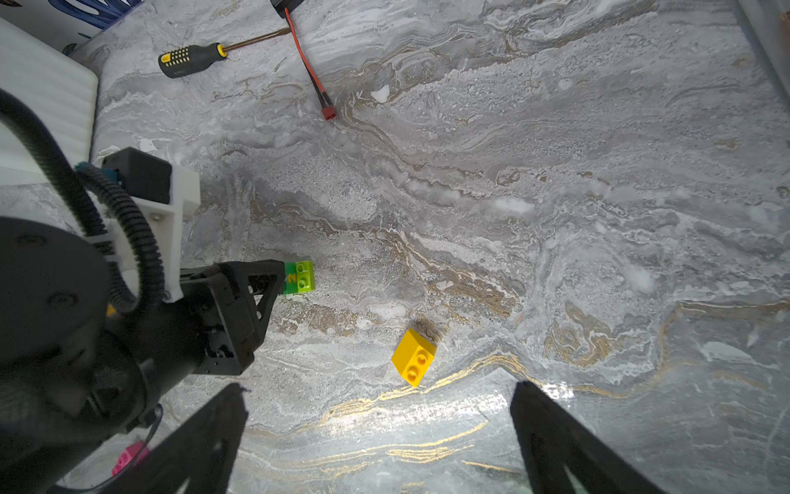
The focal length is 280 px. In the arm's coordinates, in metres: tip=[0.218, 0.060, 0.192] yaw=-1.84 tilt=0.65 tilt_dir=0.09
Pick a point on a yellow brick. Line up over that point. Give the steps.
Yellow brick: pixel (414, 355)
Where the gripper would land: (433, 325)
Error right in the picture ≈ -0.016 m
Error up in the picture ≈ -0.022 m
Picture right, in the arm's axes = (cos(yaw), sin(yaw)) = (cos(-1.84), sin(-1.84)) = (-0.266, -0.964)
Picture up, in the arm's axes = (-sin(yaw), cos(yaw)) = (0.964, -0.266)
Move = error right · picture right + error up · picture up = -0.016 · (-0.266, -0.964) + (-0.022) · (0.964, -0.266) = (-0.017, 0.021) m
Goal = tip + move = (0.218, 0.060) + (-0.017, 0.021) = (0.201, 0.081) m
Distance to move = √((-0.017)² + 0.021²) = 0.027 m
Lined up before the move (within 0.02 m)? 0.027 ≥ 0.02, so no
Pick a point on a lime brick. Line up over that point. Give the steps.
Lime brick: pixel (304, 275)
Where the gripper would land: (433, 325)
Error right in the picture ≈ -0.138 m
Error up in the picture ≈ 0.045 m
Picture right, in the arm's axes = (cos(yaw), sin(yaw)) = (cos(-1.84), sin(-1.84)) = (-0.266, -0.964)
Picture up, in the arm's axes = (-sin(yaw), cos(yaw)) = (0.964, -0.266)
Move = error right · picture right + error up · picture up = -0.138 · (-0.266, -0.964) + 0.045 · (0.964, -0.266) = (0.080, 0.121) m
Goal = tip + move = (0.218, 0.060) + (0.080, 0.121) = (0.298, 0.181) m
Distance to move = √(0.080² + 0.121²) = 0.145 m
Lined up before the move (within 0.02 m)? 0.145 ≥ 0.02, so no
